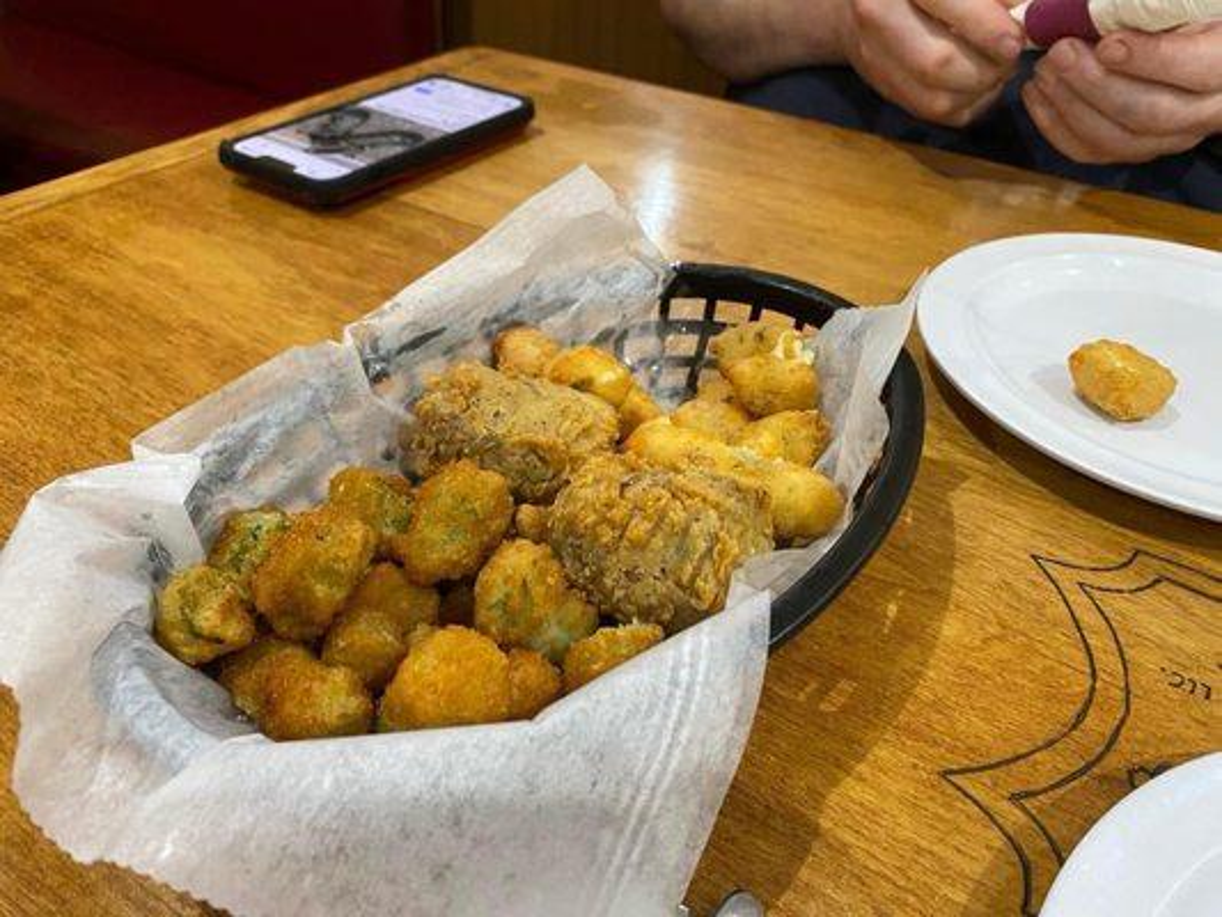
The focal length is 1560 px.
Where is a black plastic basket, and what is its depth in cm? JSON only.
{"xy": [803, 310], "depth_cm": 50.4}
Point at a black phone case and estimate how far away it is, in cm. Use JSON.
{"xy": [379, 168], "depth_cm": 64.7}
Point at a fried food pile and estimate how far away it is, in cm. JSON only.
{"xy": [505, 544], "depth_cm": 41.3}
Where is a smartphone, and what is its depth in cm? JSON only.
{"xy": [377, 138], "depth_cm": 67.6}
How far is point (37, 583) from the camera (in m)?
0.368
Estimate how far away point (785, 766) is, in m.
0.397
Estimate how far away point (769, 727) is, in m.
0.407
